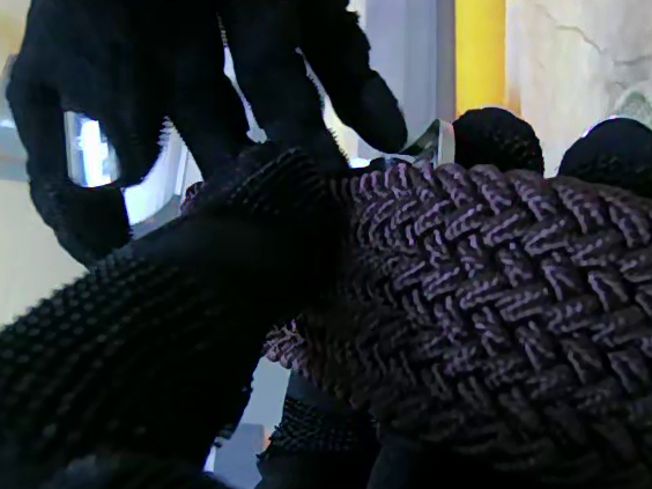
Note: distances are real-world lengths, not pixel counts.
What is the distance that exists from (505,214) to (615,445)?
3.1 cm

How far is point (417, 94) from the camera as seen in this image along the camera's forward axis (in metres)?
0.557

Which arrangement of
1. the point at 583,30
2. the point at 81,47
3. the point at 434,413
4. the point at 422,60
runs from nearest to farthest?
the point at 434,413, the point at 81,47, the point at 583,30, the point at 422,60

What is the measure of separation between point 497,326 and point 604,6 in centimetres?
39.8

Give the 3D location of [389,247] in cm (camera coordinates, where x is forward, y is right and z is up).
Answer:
(8.7, 0.9, -0.1)

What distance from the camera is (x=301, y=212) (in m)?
0.092

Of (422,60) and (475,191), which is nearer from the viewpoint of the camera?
(475,191)

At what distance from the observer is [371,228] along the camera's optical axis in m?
0.090

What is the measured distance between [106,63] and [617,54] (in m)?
0.315

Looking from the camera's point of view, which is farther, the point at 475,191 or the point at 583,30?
the point at 583,30

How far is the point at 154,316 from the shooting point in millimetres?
68

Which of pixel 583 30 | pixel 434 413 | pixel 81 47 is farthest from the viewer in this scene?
pixel 583 30

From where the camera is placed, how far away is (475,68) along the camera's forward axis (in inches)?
22.78

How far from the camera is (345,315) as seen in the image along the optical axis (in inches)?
3.55

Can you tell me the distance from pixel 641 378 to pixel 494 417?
0.018 metres

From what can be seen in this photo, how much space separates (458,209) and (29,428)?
53 mm

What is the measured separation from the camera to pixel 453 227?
0.082m

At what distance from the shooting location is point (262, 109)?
0.194 metres

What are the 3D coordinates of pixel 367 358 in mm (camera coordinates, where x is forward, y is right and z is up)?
(86, 6, -16)

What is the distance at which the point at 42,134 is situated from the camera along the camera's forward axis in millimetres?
180

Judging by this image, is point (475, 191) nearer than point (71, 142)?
Yes

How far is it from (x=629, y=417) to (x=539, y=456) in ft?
0.037

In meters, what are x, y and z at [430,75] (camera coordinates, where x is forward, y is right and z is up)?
(0.566, 0.096, 0.152)
